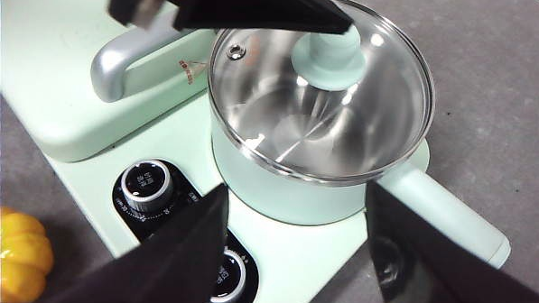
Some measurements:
TCP vertical move in camera frame for the yellow pumpkin @ (27, 257) = down
gripper lateral delta to the chrome handle @ (135, 44) (centimeters; use signs: + is right) = -12
the yellow pumpkin @ (27, 257) left or right of hand = left
the yellow pumpkin @ (27, 257) forward separation from the gripper tips along the tool axis (centimeters) = 12
